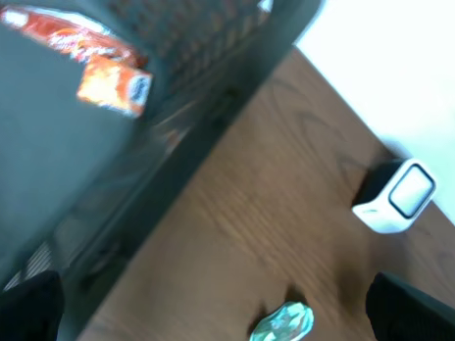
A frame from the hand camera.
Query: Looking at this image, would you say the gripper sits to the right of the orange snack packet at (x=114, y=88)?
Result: Yes.
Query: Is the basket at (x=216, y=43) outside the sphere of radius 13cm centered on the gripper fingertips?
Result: Yes.
